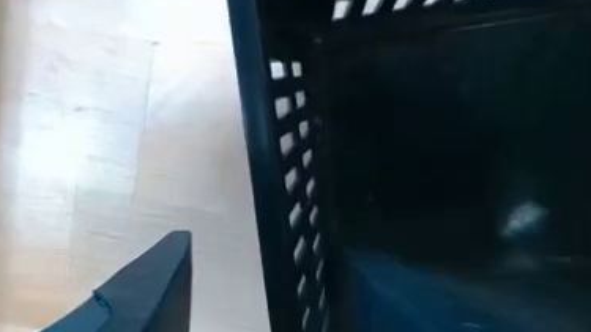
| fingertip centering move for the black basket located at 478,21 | right 2 in, then up 2 in |
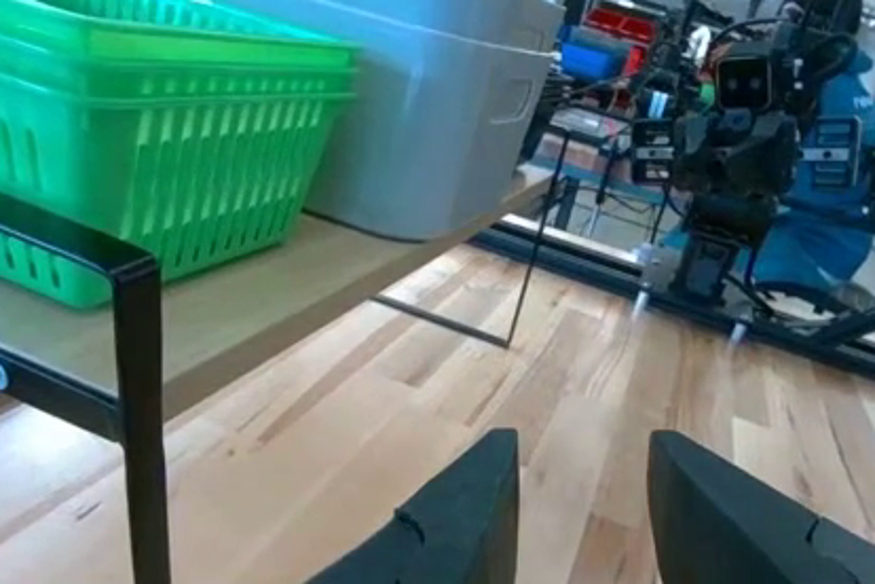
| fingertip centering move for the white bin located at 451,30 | left 2 in, then up 3 in |
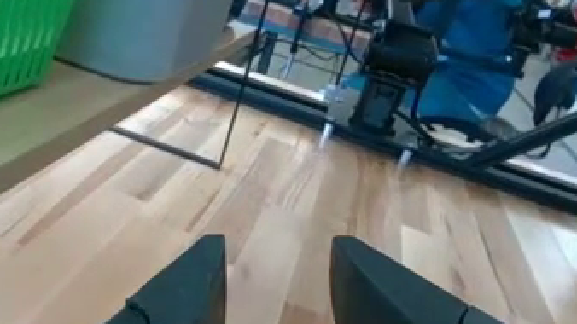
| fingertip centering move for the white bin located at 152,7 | left 2 in, then up 1 in |
